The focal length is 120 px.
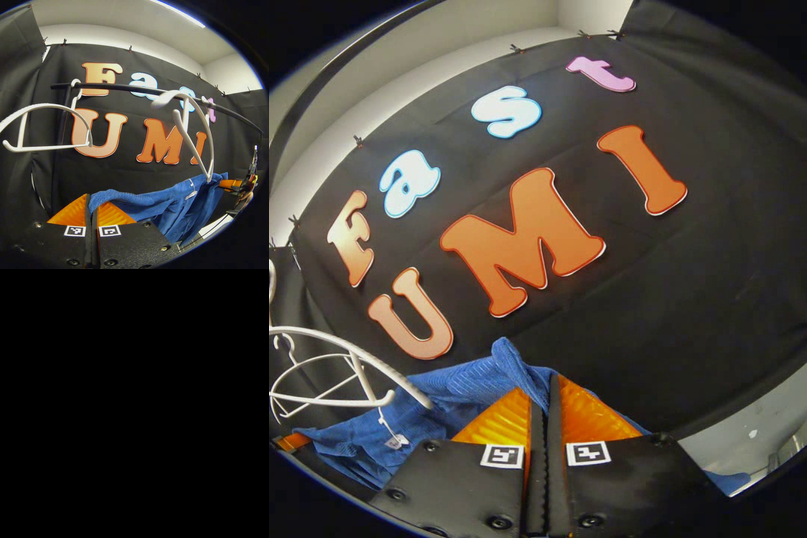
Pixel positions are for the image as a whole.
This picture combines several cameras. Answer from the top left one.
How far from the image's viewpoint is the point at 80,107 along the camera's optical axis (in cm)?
63.5

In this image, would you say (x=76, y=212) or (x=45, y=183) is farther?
(x=45, y=183)

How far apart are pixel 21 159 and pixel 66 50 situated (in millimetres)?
956

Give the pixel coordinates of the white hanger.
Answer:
[190,123]

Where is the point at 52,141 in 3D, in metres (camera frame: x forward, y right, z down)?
(0.613, -0.503, 0.053)

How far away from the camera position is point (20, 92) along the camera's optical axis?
1.215ft

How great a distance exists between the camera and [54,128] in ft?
2.02

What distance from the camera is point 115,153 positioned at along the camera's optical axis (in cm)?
70.8

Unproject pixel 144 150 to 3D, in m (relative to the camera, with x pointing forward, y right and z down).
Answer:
(0.760, 0.069, 0.110)

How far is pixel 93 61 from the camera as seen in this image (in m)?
0.66

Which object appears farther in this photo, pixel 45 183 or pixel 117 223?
pixel 45 183

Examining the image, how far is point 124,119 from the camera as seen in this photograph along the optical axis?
715 mm

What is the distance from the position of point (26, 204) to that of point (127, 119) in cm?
95.9

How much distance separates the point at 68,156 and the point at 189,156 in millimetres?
891

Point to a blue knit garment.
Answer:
(164, 203)

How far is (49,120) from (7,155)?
357 mm

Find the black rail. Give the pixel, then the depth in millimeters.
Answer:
(152, 92), 261 millimeters

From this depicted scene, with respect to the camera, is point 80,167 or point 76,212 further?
point 80,167

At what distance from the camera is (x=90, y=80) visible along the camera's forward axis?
65.1 centimetres

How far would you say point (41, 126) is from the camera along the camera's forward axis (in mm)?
557
